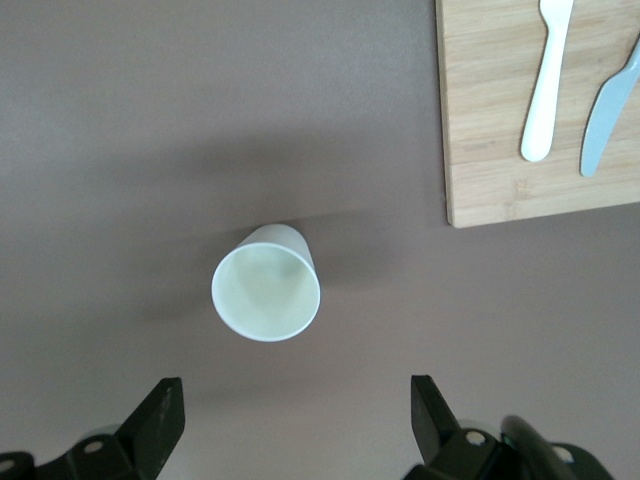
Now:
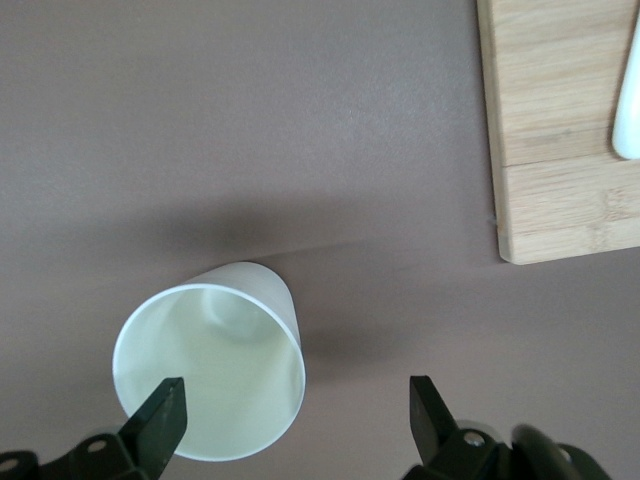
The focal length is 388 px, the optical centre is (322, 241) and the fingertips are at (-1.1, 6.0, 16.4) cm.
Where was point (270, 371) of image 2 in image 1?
[296, 292]
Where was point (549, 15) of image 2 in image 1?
[483, 64]
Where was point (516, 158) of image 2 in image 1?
[458, 158]
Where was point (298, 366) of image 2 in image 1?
[315, 287]
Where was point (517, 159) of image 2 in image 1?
[459, 159]
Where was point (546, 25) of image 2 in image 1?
[481, 70]
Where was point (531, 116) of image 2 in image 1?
[469, 131]
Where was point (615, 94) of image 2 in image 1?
[525, 117]
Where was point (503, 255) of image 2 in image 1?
[449, 220]
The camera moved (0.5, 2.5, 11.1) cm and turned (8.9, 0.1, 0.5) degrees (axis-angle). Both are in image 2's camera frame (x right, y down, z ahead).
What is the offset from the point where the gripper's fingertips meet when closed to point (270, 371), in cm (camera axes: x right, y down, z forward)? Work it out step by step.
In image 1: (296, 292)
Lens distortion: small
Corrected for the turn = (296, 292) rotated by (-8.9, -0.1, -0.5) degrees = (295, 355)
Disparity in x = 295 - 270 = 25 px
Pixels from centre = 295 - 322 = -27 px
Depth = (focal length · move right - pixels from centre · move ahead) / disparity = (388 · 0.5 - (-27) · 11.1) / 25 = (194 - (-299.7)) / 25 = 493.7 / 25 = 19.7 cm
Right of the camera = (x - centre x) · depth / focal length = (270 - 322) · 19.7 / 388 = -2.6 cm
Down from the camera = (y - centre y) · depth / focal length = (371 - 241) · 19.7 / 388 = 6.6 cm
From the fingertips = (right, down, depth) - fingertips = (-2.6, 6.6, 19.7) - (-1.1, 6.0, 16.4) = (-1.5, 0.6, 3.3) cm
Between the fingers? no
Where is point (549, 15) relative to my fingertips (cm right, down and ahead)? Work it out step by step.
In image 1: (483, 64)
Lens distortion: small
Corrected for the turn = (483, 64) rotated by (-8.9, -0.1, -0.5) degrees = (472, 131)
Disparity in y = 131 - 15 = 116 px
Pixels from centre = 131 - 241 = -110 px
Depth = (focal length · move down - pixels from centre · move ahead) / disparity = (388 · 2.5 - (-110) · 11.1) / 116 = (970 - (-1221)) / 116 = 2191 / 116 = 18.9 cm
Right of the camera ≈ 11.2 cm
Down from the camera ≈ -11.2 cm
From the fingertips = (right, down, depth) - fingertips = (11.2, -11.2, 18.9) - (-1.1, 6.0, 16.4) = (12.3, -17.2, 2.5) cm
Between the fingers? no
